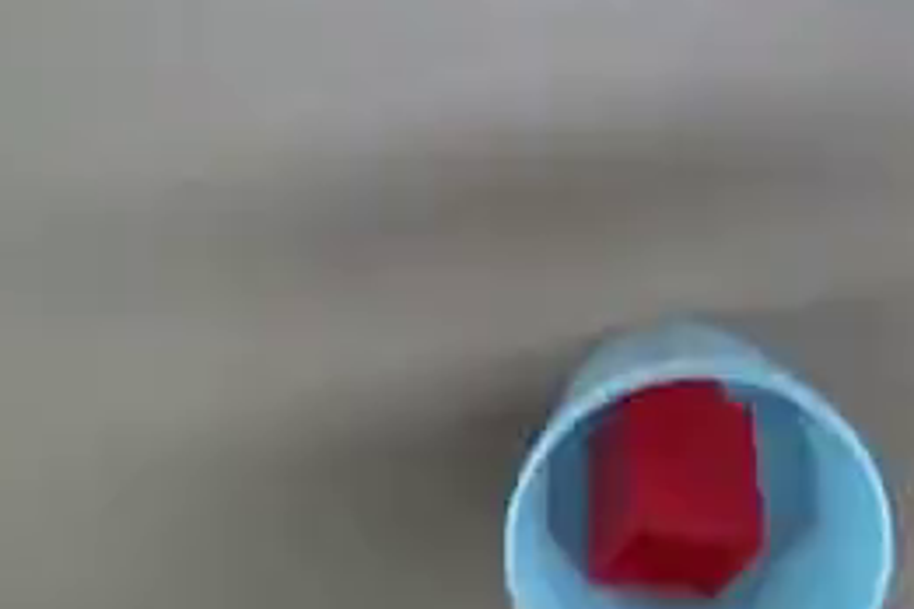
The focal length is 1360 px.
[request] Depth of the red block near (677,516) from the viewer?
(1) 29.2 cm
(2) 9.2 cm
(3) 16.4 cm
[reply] 1
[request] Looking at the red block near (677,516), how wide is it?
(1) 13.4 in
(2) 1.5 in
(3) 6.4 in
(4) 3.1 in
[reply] 2
